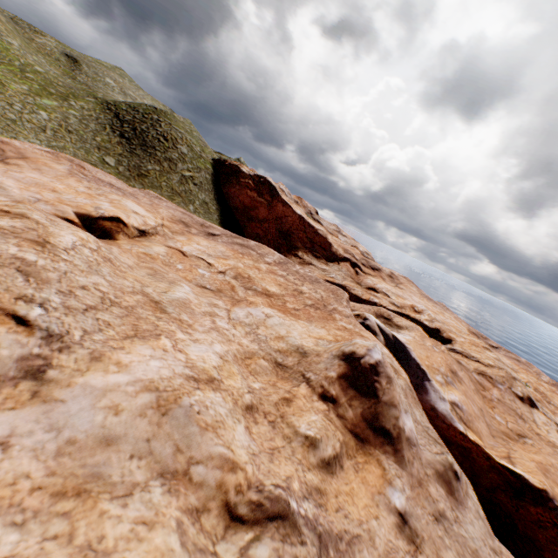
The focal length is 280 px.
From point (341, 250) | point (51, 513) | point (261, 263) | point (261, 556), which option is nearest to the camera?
point (51, 513)

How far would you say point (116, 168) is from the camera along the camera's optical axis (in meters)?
30.9

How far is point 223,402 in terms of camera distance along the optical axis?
995 centimetres

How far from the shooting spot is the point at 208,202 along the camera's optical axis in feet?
125

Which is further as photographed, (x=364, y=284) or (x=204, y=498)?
(x=364, y=284)

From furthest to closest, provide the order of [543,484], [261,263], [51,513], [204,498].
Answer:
[261,263] → [543,484] → [204,498] → [51,513]

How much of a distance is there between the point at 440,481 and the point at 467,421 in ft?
26.9

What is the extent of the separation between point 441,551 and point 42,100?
160 ft

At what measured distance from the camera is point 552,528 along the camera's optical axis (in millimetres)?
14891

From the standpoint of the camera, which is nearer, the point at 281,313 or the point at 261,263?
the point at 281,313

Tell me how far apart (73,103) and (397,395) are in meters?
47.6

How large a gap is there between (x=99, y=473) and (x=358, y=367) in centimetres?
1108

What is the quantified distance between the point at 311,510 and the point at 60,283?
449 inches

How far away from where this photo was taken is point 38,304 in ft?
30.1

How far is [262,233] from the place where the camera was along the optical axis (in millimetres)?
39938

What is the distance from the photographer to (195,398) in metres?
9.16

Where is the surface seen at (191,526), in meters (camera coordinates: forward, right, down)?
(6.40, -2.01, 5.67)

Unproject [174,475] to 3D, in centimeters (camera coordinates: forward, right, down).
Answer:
(721, -269, 508)

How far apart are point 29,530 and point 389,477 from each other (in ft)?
36.9

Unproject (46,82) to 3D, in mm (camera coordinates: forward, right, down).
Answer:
(35562, -29617, -25060)

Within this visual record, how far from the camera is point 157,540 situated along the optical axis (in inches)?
221

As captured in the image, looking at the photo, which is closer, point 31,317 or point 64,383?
point 64,383

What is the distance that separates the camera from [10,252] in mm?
9688
